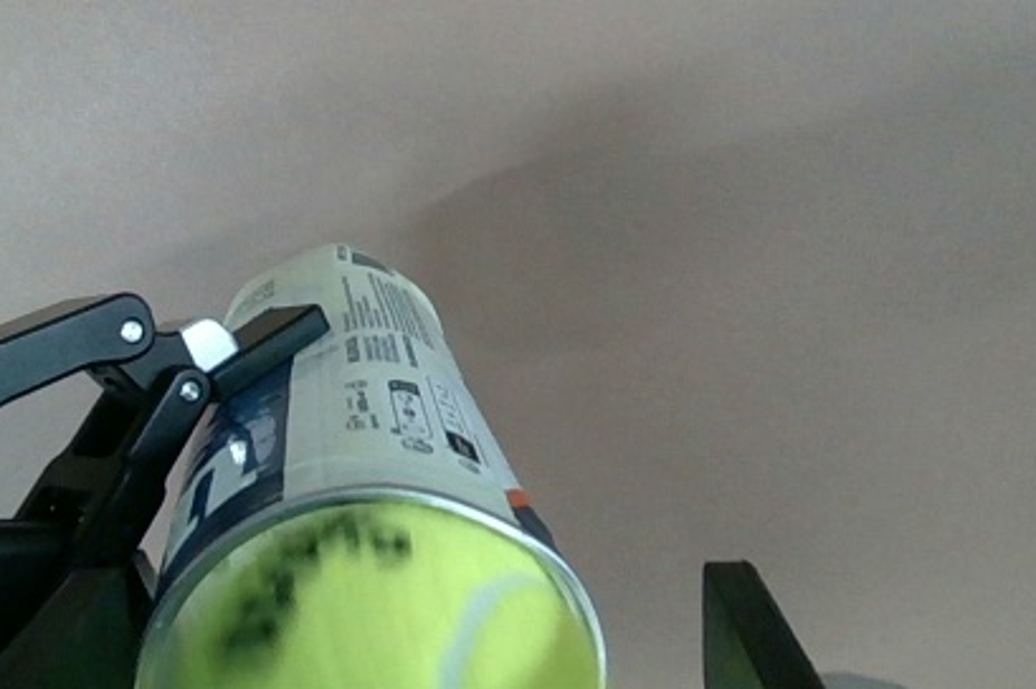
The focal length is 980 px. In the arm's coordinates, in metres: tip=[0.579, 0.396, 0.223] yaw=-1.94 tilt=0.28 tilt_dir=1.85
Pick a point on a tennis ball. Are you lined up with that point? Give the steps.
Tennis ball: pixel (378, 667)
Where the gripper would land: (418, 583)
Gap right in the image ≈ -0.001 m
Gap up in the image ≈ -0.001 m
Image right, in the arm's axes = (cos(yaw), sin(yaw)) = (cos(-1.94), sin(-1.94)) = (-0.361, -0.933)
Image up, in the arm's axes = (-sin(yaw), cos(yaw)) = (0.933, -0.361)
Move = gap right × image right + gap up × image up = -0.001 × (-0.361, -0.933) + (-0.001) × (0.933, -0.361) = (-0.001, 0.001) m
Goal = tip + move = (0.579, 0.396) + (-0.001, 0.001) = (0.578, 0.397) m
Length of the move = √((-0.001)² + 0.001²) = 0.001 m
Lined up (within 0.02 m)? 0.001 < 0.02, so yes
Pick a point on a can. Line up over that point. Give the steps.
Can: pixel (366, 419)
Where the gripper would land: (418, 583)
Gap right in the image ≈ -0.013 m
Gap up in the image ≈ 0.023 m
Image right, in the arm's axes = (cos(yaw), sin(yaw)) = (cos(-1.94), sin(-1.94)) = (-0.361, -0.933)
Image up, in the arm's axes = (-sin(yaw), cos(yaw)) = (0.933, -0.361)
Move = gap right × image right + gap up × image up = -0.013 × (-0.361, -0.933) + 0.023 × (0.933, -0.361) = (0.026, 0.004) m
Goal = tip + move = (0.579, 0.396) + (0.026, 0.004) = (0.605, 0.400) m
Length of the move = √(0.026² + 0.004²) = 0.026 m
Lined up before the move (within 0.02 m)? 0.026 ≥ 0.02, so no
